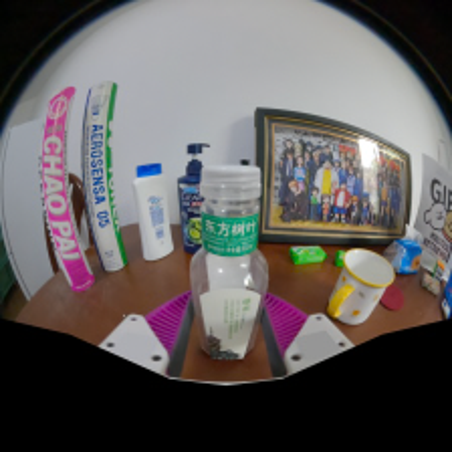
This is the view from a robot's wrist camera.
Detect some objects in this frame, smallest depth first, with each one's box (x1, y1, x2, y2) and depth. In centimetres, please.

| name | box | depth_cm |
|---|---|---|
| white yellow mug | [327, 248, 396, 325] | 21.5 |
| white bottle blue cap | [137, 163, 161, 178] | 30.8 |
| dark blue pump bottle | [178, 143, 210, 254] | 33.1 |
| green small packet | [289, 246, 327, 264] | 34.5 |
| framed group photo | [254, 109, 412, 244] | 39.3 |

